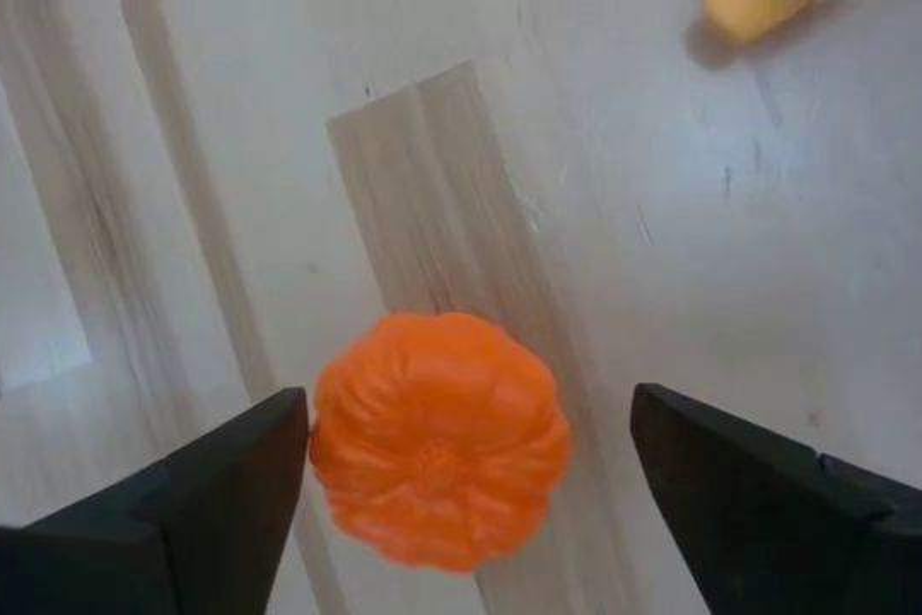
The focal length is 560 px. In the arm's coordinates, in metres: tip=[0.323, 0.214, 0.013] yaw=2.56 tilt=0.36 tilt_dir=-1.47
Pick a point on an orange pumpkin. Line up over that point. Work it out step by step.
Orange pumpkin: at (443, 439)
Where the gripper would land: (473, 405)
Error right in the picture ≈ -0.004 m
Error up in the picture ≈ -0.004 m
Picture right, in the arm's axes = (cos(yaw), sin(yaw)) = (cos(2.56), sin(2.56)) = (-0.836, 0.549)
Picture up, in the arm's axes = (-sin(yaw), cos(yaw)) = (-0.549, -0.836)
Move = error right × picture right + error up × picture up = -0.004 × (-0.836, 0.549) + (-0.004) × (-0.549, -0.836) = (0.006, 0.001) m
Target = tip + move = (0.323, 0.214) + (0.006, 0.001) = (0.329, 0.215) m
Distance to move = √(0.006² + 0.001²) = 0.006 m
Lined up to begin with (within 0.02 m)? 0.006 < 0.02, so yes
